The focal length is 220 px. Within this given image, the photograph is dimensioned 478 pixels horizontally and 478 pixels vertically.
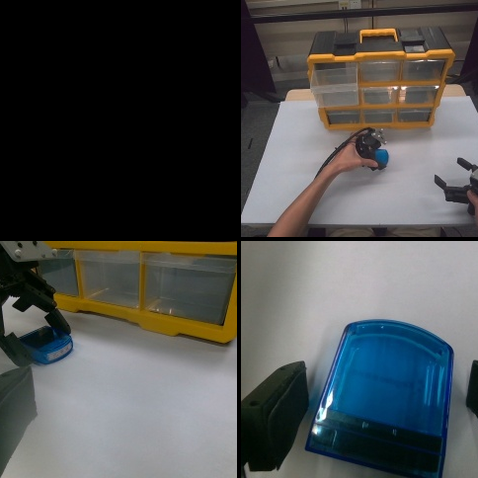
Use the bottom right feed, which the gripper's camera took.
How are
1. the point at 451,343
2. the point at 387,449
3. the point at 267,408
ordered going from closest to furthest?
the point at 267,408 < the point at 387,449 < the point at 451,343

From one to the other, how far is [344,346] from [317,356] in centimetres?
2.0

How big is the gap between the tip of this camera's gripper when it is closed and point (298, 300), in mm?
62

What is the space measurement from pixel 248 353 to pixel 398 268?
95 mm

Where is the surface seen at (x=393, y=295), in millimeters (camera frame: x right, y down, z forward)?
(19, -35, 119)

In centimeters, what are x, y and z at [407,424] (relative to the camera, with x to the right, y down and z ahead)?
(2.0, 2.7, 8.9)

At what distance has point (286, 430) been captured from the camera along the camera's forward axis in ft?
0.24

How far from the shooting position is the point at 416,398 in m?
0.09

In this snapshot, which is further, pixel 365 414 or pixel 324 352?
pixel 324 352

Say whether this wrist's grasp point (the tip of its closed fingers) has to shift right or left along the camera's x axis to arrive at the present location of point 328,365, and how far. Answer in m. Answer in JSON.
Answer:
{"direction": "left", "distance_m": 0.029}

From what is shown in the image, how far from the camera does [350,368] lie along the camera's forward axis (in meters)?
0.10

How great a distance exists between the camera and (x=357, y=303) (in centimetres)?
11.8

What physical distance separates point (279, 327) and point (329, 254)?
2.05 inches

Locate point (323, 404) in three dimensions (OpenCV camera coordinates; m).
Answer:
(-0.015, 0.019, 0.089)

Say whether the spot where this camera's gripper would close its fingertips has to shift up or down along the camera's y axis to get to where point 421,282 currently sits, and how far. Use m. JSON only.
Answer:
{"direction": "up", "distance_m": 0.052}

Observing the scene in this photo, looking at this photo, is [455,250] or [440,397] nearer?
[440,397]

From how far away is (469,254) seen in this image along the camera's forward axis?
0.406ft

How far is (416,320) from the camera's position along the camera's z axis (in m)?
0.12

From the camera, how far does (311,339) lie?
0.11m

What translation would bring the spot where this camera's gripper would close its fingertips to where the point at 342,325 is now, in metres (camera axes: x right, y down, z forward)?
(-0.023, -0.026, 0.002)

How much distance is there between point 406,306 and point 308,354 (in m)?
0.06

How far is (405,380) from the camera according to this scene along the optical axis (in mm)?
94

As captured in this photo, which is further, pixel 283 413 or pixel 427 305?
pixel 427 305

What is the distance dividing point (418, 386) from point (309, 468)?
0.06 metres

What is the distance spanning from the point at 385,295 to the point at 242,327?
7.9 centimetres

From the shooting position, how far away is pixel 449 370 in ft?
0.31

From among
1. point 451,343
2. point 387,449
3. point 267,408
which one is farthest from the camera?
point 451,343
